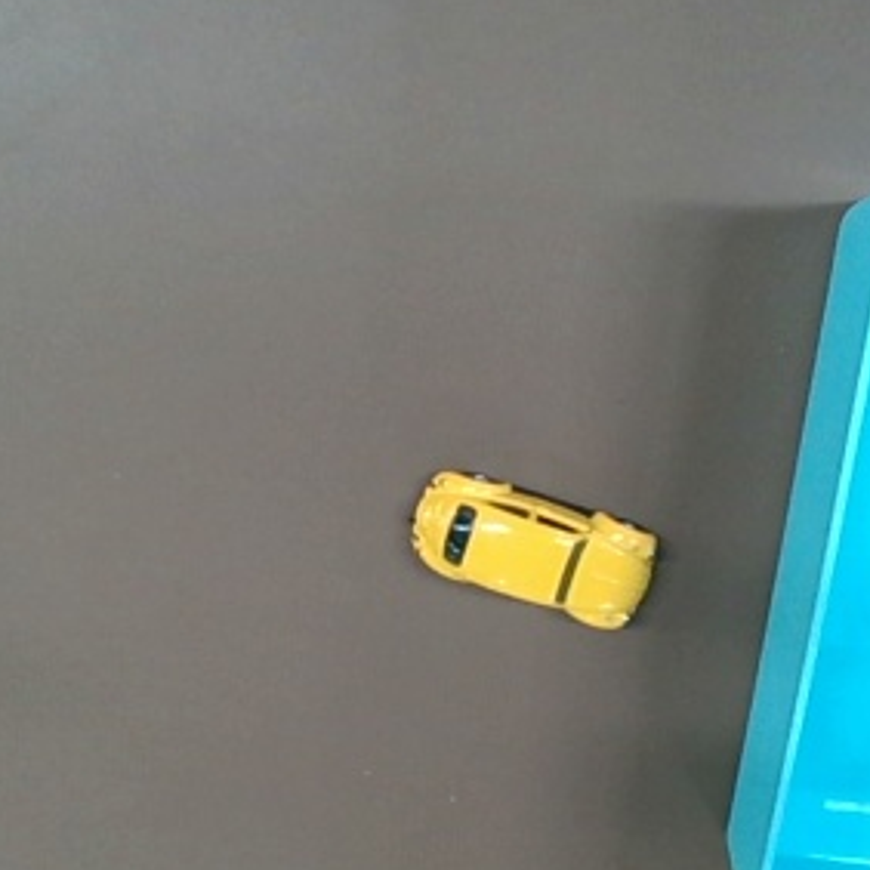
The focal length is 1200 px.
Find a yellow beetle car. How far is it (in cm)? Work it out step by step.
Pixel: (482, 532)
Endpoints: (419, 510), (647, 586)
Size in pixels = sqrt((647 - 419)^2 + (586 - 510)^2) = 240 px
Real size ≈ 10.3 cm
Distance = focal length * real size / size in pixels = 1200 * 10.3 / 240 = 51.5 cm
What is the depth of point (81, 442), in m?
0.535
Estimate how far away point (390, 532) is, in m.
0.538
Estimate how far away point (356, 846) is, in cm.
57.8
